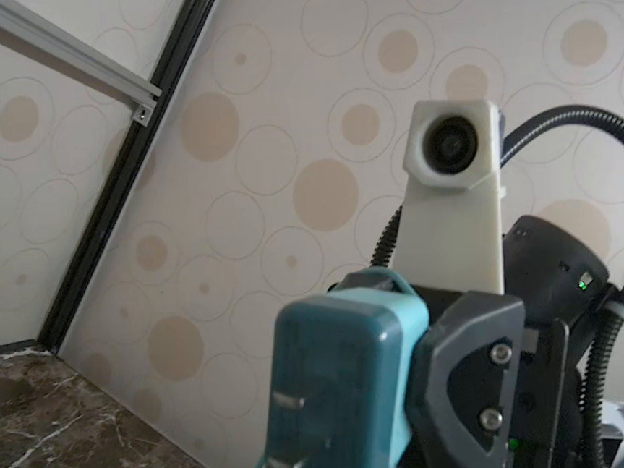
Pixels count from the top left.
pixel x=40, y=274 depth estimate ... 0.780m.
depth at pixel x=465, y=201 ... 0.203m.
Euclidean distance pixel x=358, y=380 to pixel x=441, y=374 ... 0.030m.
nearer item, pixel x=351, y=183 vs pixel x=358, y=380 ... Pixel x=358, y=380.
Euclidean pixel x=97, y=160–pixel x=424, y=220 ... 0.696m.
